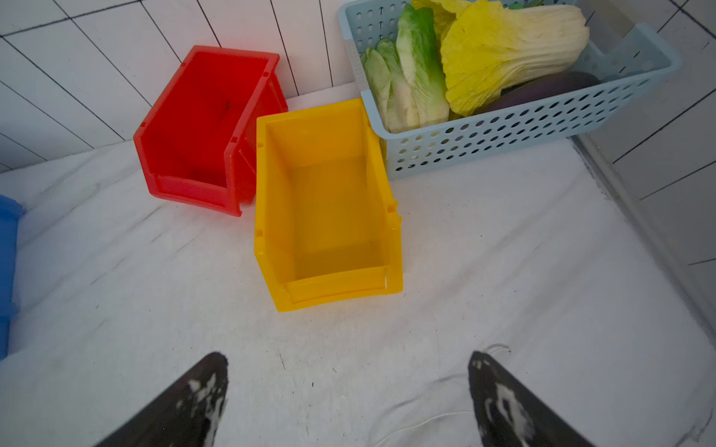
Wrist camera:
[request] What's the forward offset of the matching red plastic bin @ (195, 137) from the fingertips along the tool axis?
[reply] 28.6 centimetres
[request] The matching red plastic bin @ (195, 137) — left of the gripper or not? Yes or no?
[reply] Yes
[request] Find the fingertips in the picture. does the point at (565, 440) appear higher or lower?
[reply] Lower
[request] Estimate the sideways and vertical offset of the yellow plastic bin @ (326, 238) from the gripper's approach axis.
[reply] 2.6 centimetres to the left and 5.4 centimetres down
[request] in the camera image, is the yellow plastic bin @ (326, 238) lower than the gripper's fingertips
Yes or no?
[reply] No
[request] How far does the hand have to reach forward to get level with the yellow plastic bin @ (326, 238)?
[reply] 18.7 centimetres
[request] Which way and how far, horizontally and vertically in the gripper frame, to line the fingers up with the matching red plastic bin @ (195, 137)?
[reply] 20.8 centimetres to the left and 3.5 centimetres up
